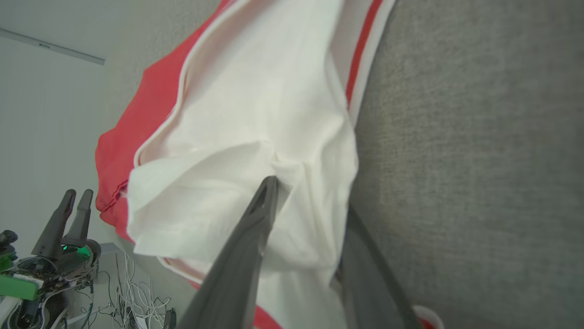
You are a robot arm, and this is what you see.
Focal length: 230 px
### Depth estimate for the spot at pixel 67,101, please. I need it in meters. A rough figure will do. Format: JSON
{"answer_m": 0.98}

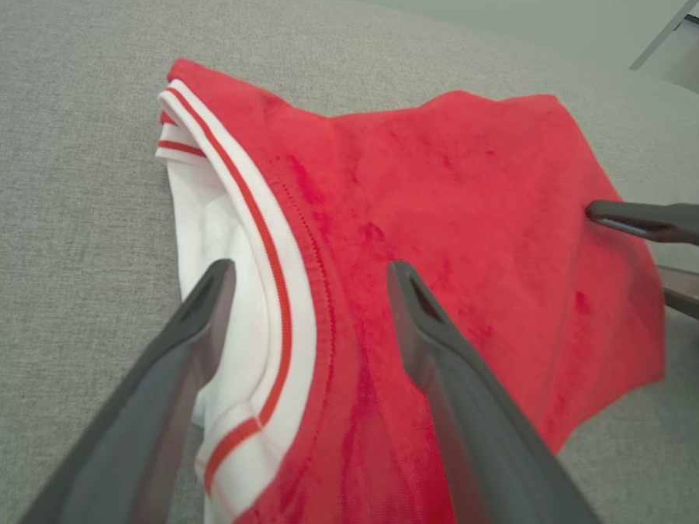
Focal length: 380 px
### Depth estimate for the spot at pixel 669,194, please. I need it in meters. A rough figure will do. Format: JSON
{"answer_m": 0.28}

